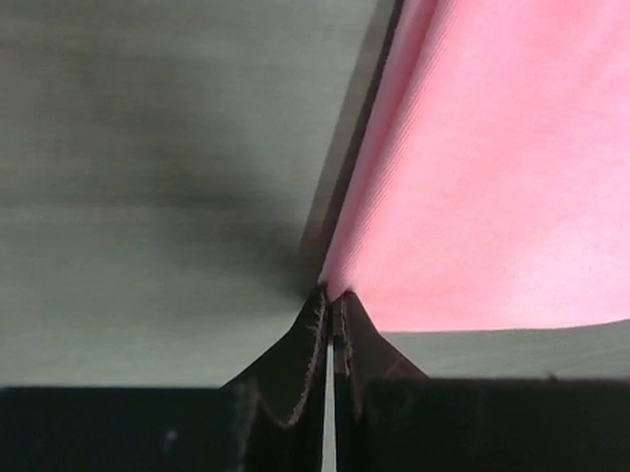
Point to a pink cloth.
(561,125)
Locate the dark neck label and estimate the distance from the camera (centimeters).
not visible
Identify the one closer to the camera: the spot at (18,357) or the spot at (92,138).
the spot at (92,138)
